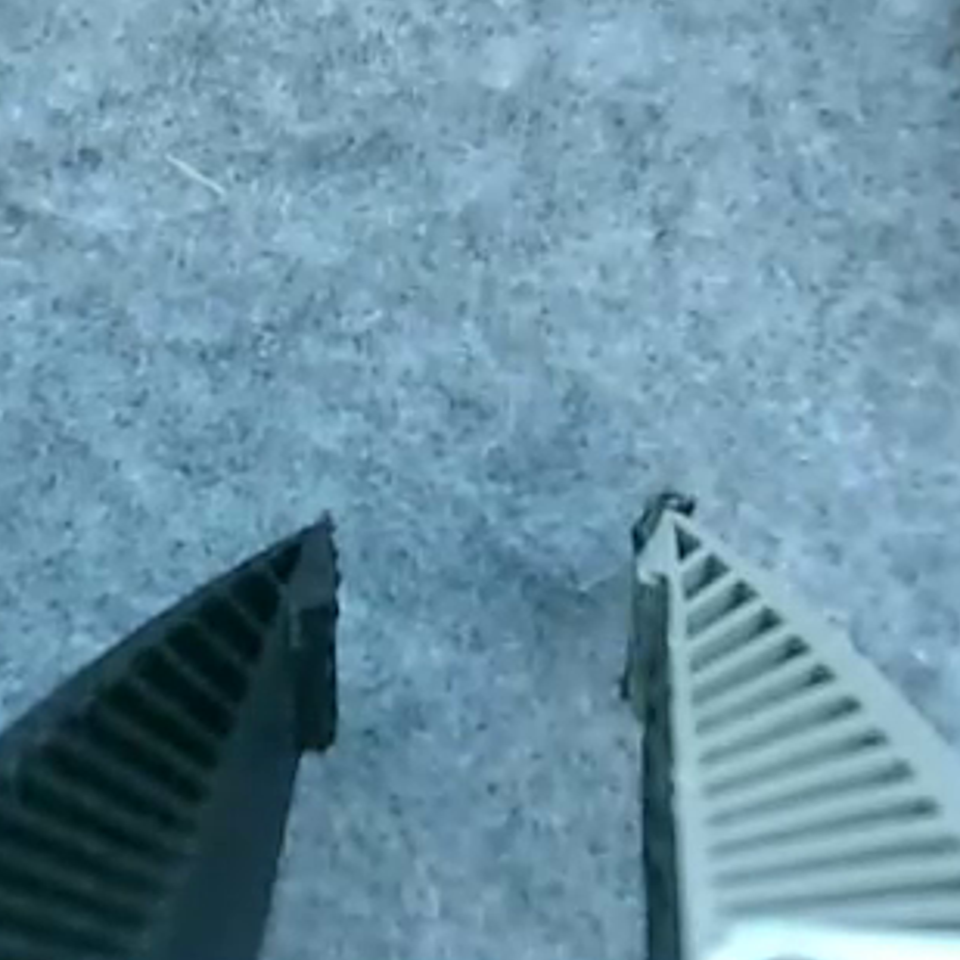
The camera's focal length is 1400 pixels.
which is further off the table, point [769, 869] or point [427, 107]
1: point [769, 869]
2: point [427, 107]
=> 1
